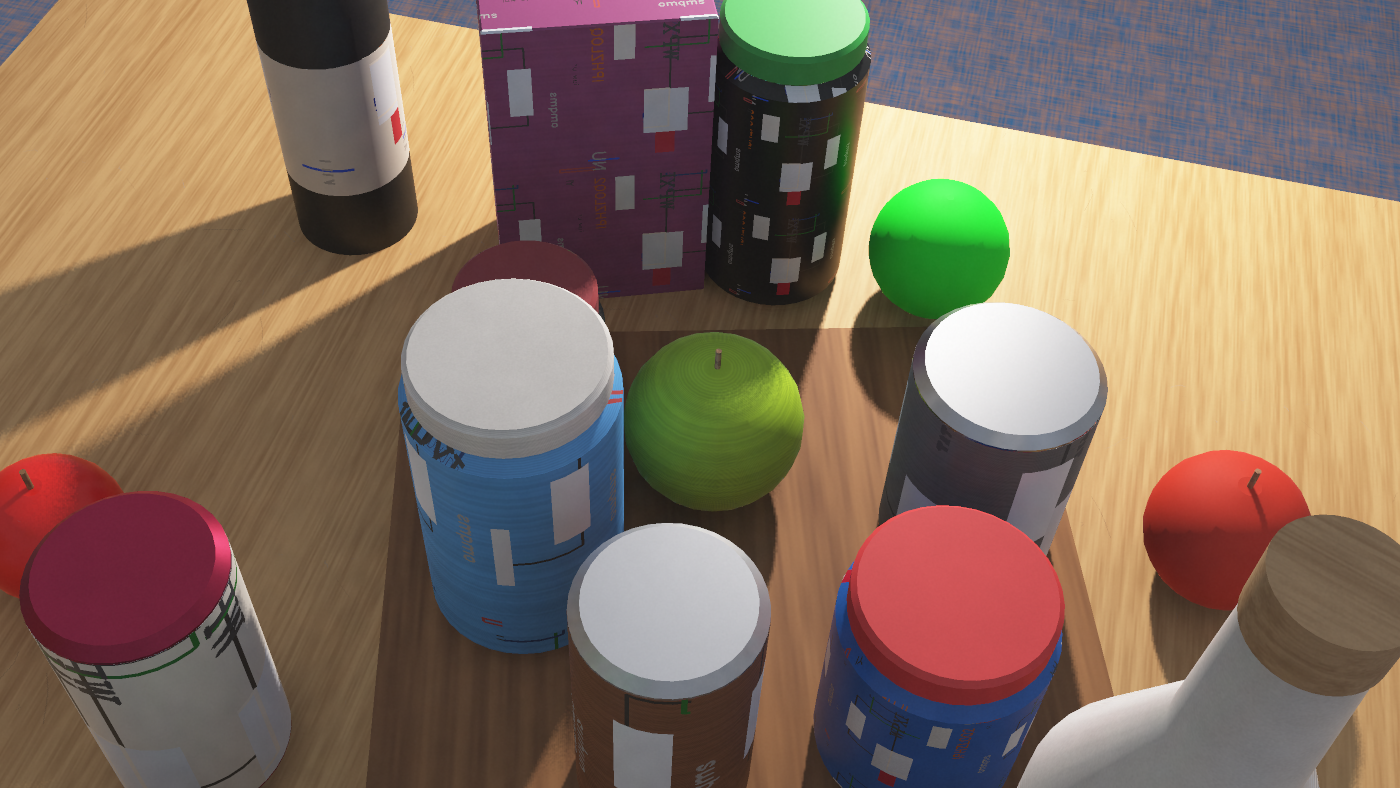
* **camera depth of the jar @ (784, 144) (m):** 0.644
* **estimated depth of the can @ (158, 643) (m):** 0.465
* **measured depth of the box @ (604, 132) (m):** 0.648
* **the spot at pixel (1157, 206) vs the spot at pixel (544, 178) farther:** spot at pixel (1157, 206)
* **camera-to-spot at pixel (820, 259) distance (m):** 0.709
* **depth reading for the spot at pixel (1020, 631) (m):** 0.494
* **the spot at pixel (259, 395) camera distance (m):** 0.683
